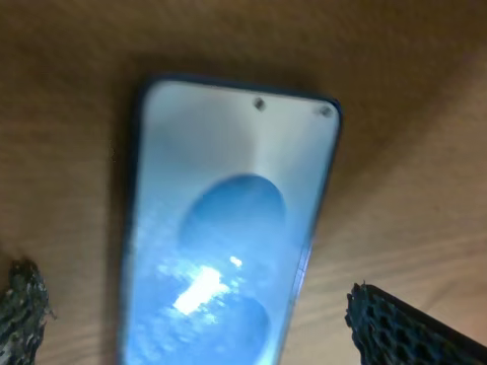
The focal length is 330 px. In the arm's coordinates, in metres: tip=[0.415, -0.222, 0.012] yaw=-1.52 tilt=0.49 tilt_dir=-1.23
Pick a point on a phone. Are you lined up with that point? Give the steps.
Phone: at (235, 141)
Spot straight below the gripper: (172, 263)
Offset right in the image ≈ 0.022 m
Offset up in the image ≈ 0.041 m
Image right, in the arm's axes = (cos(yaw), sin(yaw)) = (cos(-1.52), sin(-1.52)) = (0.051, -0.999)
Image up, in the arm's axes = (-sin(yaw), cos(yaw)) = (0.999, 0.051)
Move = offset right × image right + offset up × image up = 0.022 × (0.051, -0.999) + 0.041 × (0.999, 0.051) = (0.042, -0.020) m
New position = tip + move = (0.415, -0.222) + (0.042, -0.020) = (0.457, -0.242) m
Distance to move = √(0.042² + (-0.020)²) = 0.047 m
Lined up (within 0.02 m)? 0.047 ≥ 0.02, so no
